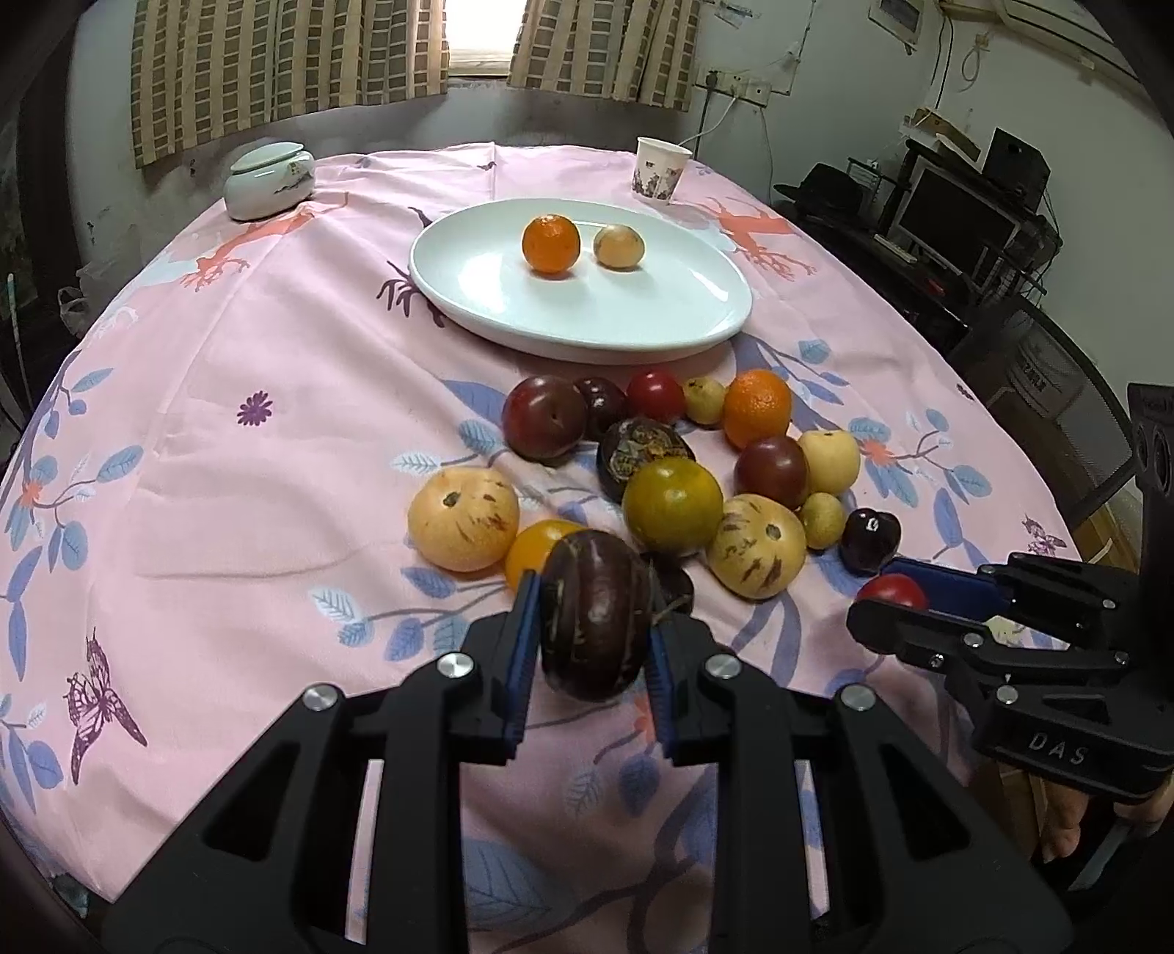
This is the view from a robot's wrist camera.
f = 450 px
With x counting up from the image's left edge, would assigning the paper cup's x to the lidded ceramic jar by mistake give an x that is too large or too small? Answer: too large
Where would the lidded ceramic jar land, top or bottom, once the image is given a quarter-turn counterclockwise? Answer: bottom
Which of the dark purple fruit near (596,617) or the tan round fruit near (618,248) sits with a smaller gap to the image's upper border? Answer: the tan round fruit
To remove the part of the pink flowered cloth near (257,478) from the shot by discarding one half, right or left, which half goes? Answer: left
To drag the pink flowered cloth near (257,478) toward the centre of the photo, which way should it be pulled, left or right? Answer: right
